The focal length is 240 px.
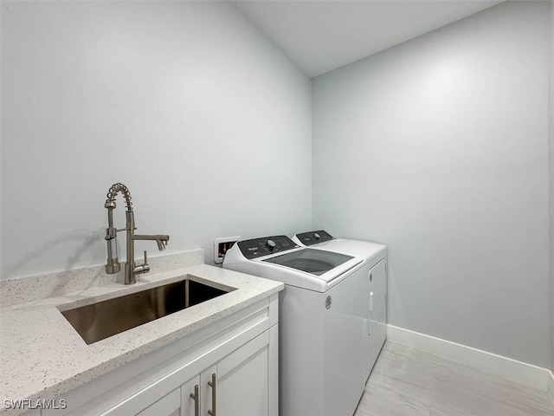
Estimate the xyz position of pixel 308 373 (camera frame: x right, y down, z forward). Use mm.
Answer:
(152, 794, 1141)

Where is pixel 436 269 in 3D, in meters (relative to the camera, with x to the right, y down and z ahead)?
(1.32, 0.50, 1.96)

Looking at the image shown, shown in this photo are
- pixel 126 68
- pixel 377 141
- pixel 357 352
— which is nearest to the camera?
pixel 126 68

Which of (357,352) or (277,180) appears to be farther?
(277,180)

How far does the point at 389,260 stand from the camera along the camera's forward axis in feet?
7.12

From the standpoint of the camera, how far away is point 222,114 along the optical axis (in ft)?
5.37

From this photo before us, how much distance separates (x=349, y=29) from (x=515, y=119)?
1.38 m

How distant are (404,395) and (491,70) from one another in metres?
2.36

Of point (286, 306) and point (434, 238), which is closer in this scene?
point (286, 306)

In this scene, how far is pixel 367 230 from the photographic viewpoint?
230 centimetres

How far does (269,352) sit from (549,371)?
1.94 m

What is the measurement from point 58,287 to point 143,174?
600 mm

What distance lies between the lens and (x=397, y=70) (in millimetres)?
2125

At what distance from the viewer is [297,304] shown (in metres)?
1.17

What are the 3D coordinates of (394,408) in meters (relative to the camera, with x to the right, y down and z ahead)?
(0.73, 1.24, 1.47)

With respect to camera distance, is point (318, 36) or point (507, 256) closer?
point (507, 256)

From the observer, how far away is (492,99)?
1.73 meters

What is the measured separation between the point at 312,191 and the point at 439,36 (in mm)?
1686

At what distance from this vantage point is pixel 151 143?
127 cm

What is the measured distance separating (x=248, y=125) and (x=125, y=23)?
902mm

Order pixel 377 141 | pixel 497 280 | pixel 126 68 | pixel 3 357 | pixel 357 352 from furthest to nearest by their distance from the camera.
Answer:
pixel 377 141 > pixel 497 280 > pixel 357 352 > pixel 126 68 > pixel 3 357

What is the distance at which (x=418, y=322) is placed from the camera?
2049 mm

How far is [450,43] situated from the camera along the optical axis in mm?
1875
